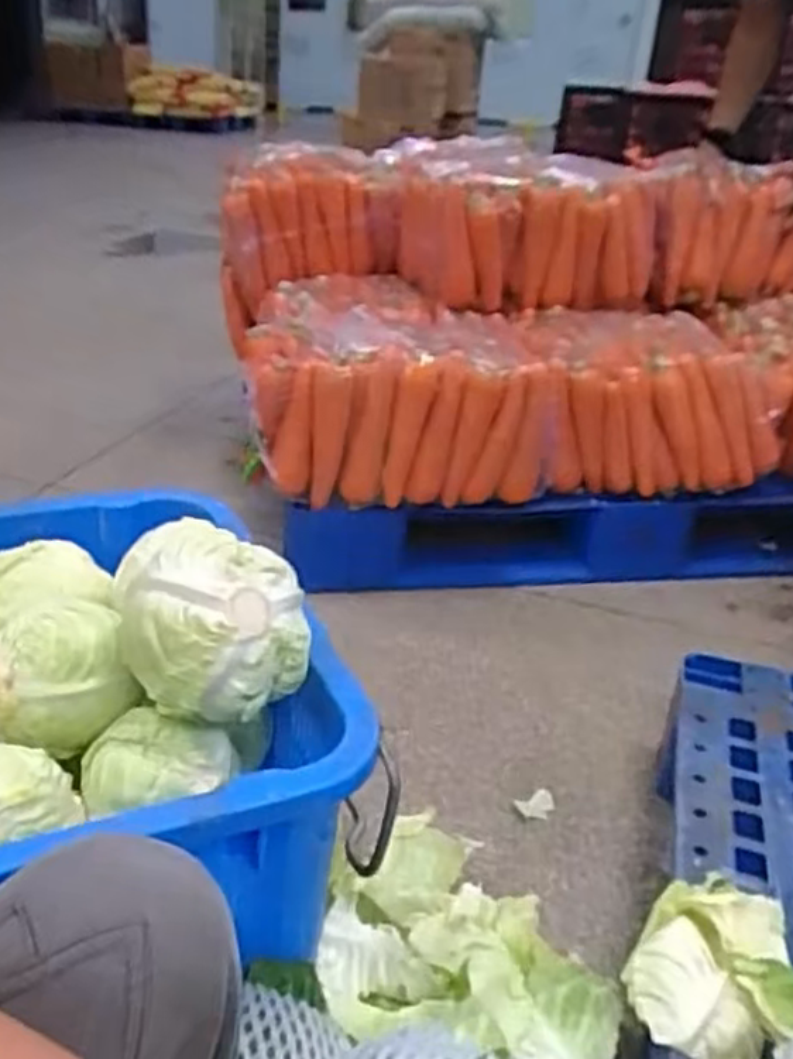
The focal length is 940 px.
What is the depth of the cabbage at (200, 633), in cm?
68.9
